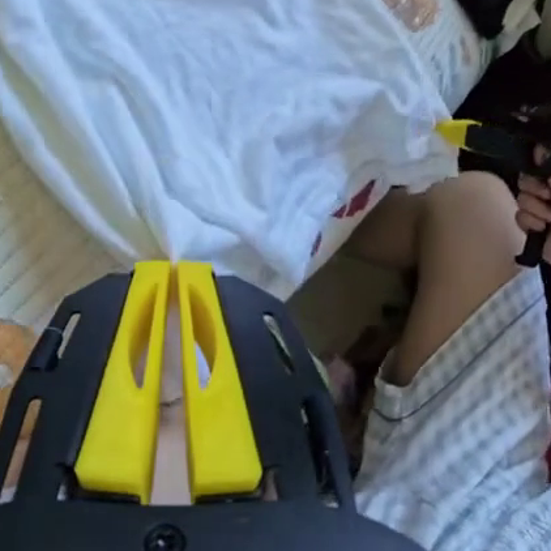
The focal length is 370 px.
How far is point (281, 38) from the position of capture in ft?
0.92

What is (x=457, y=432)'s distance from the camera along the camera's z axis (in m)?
0.35

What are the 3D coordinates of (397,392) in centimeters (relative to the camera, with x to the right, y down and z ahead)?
(15.2, 13.9, 43.2)

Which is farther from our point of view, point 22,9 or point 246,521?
point 22,9

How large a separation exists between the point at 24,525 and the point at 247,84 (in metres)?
0.29

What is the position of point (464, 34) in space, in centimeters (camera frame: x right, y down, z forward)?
(35.5, -39.6, 52.7)

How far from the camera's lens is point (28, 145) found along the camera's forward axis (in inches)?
6.80

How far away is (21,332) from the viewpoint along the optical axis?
195 millimetres

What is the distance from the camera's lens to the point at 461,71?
511 millimetres

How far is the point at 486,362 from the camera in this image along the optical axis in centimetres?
37.5

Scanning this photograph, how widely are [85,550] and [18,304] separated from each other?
0.20 meters

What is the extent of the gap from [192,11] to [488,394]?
0.45m

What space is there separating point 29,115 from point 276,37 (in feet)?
0.70

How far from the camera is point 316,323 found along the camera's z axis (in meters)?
1.01

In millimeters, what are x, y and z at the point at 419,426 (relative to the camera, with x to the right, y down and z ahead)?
(168, 165, 388)

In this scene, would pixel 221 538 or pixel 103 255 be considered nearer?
pixel 221 538

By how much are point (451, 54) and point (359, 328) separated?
2.645 ft

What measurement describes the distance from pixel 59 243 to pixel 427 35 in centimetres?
53.0

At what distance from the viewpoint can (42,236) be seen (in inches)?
7.77

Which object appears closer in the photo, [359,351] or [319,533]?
[319,533]

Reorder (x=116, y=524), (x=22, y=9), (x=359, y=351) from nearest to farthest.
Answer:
(x=116, y=524)
(x=22, y=9)
(x=359, y=351)

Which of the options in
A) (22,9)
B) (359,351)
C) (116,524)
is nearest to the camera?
(116,524)

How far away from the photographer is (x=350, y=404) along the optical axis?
3.245ft
